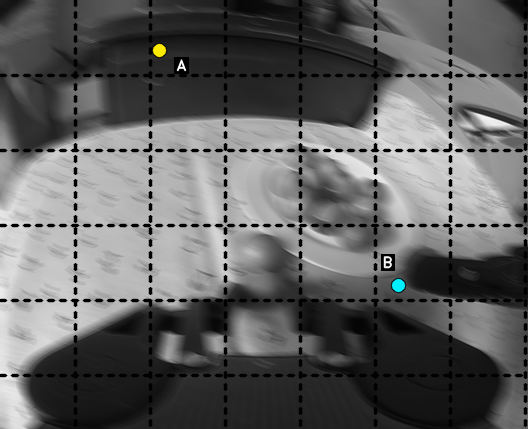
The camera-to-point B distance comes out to 19.5 centimeters.
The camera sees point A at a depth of 22.7 centimeters.
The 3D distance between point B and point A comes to 37.5 centimeters.
